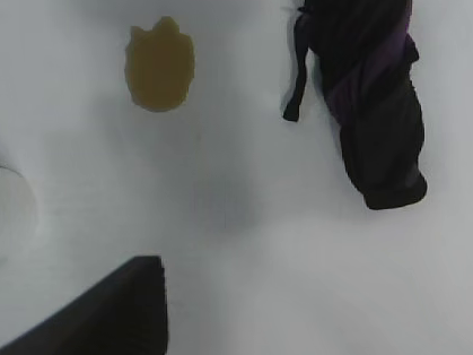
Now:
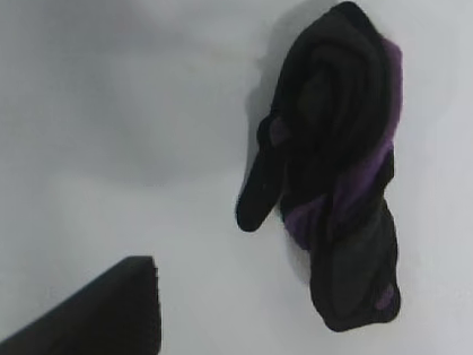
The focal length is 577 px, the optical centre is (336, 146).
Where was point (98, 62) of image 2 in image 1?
[130, 7]
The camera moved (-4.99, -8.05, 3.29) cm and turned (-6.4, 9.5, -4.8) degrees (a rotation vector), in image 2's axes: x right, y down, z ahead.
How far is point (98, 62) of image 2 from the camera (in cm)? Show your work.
Match in image 1: (130, 7)
Lens distortion: small
Without the rotation = (130, 7) rotated by (6.4, -9.5, 4.8) degrees = (21, -101)
Disparity in y = -101 - 62 = -163 px
Pixels from centre = -101 - 146 = -247 px
Depth = (focal length * move down - pixels from centre * move ahead) / disparity = (577 * (-8.05) - (-247) * 3.29) / (-163) = (-4644.85 - (-812.63)) / (-163) = -3832.22 / (-163) = 23.5 cm
